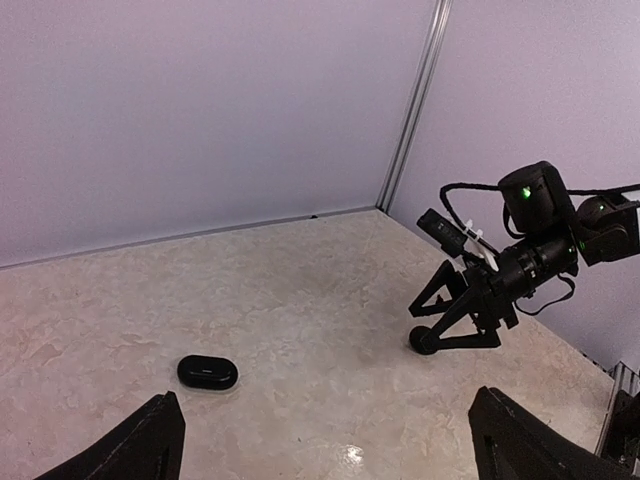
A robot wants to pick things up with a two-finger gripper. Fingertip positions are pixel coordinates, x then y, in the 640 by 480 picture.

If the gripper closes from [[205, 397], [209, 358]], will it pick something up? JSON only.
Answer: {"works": true}

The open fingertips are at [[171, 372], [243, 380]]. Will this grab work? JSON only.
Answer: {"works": true}

